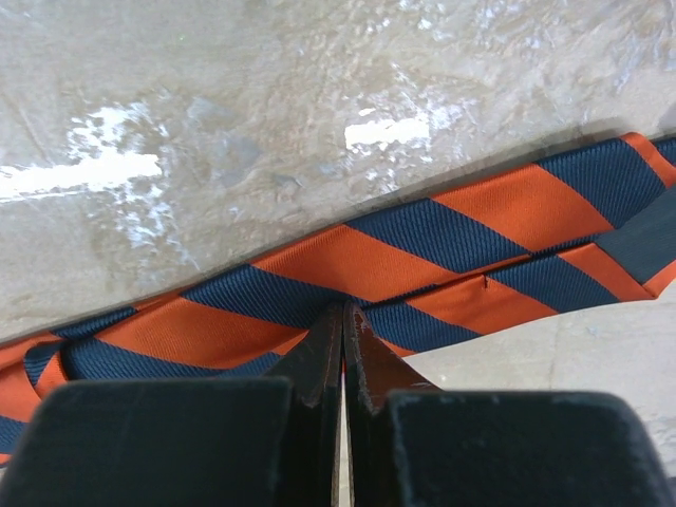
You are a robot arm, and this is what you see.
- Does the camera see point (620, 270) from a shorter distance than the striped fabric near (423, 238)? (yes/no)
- No
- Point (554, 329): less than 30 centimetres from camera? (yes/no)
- Yes
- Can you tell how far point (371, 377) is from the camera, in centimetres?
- 8.1 centimetres
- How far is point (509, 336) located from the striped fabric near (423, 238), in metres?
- 0.073 metres
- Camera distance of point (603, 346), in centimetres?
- 19.3 centimetres
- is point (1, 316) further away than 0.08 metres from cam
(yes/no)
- Yes
